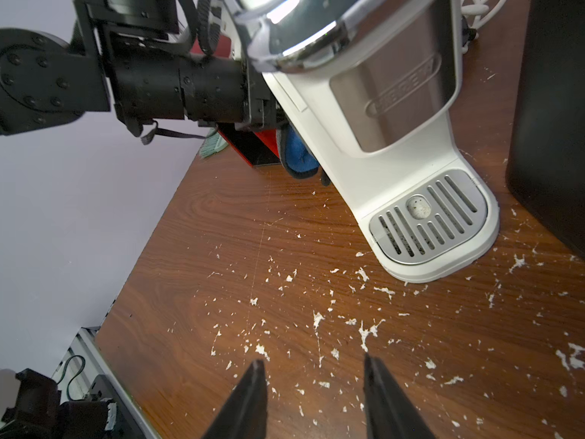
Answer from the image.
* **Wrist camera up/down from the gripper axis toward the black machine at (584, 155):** Up.
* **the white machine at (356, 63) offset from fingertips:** Right by 0.02 m / up by 0.10 m / forward by 0.08 m.
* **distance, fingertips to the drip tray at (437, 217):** 0.20 m.
